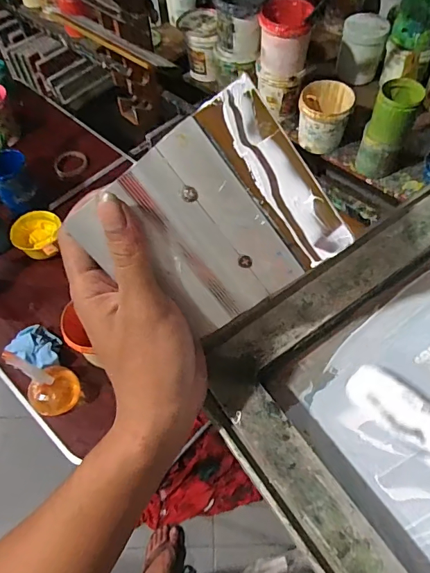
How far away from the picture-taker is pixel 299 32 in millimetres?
948

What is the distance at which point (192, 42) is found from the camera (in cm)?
113.1

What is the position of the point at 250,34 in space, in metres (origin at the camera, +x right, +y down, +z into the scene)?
(0.085, -0.597, 1.007)

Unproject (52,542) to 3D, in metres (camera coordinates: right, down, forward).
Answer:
(-0.100, 0.157, 0.261)

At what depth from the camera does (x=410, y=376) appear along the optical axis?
0.304 metres

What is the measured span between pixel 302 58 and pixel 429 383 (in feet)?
2.978

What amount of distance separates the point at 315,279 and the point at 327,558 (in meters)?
0.176

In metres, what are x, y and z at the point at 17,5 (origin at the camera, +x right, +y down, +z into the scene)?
(-0.687, -0.979, 1.481)

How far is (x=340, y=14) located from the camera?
1286mm

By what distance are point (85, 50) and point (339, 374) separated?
4.752ft

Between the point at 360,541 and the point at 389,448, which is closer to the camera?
the point at 360,541

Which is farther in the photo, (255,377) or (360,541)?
(255,377)

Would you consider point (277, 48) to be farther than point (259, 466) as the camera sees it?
Yes

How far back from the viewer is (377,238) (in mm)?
330

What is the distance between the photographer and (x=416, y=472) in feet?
0.908

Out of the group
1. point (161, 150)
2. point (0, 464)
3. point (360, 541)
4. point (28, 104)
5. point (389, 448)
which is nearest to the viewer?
point (161, 150)

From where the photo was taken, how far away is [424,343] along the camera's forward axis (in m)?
0.316

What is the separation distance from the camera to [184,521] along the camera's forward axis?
4.327 ft

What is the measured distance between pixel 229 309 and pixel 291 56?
3.037ft

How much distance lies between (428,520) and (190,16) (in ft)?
4.203

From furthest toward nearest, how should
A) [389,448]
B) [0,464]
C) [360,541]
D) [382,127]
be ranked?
[0,464] → [382,127] → [389,448] → [360,541]

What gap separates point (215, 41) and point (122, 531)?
1.174 m

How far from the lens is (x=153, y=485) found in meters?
0.271
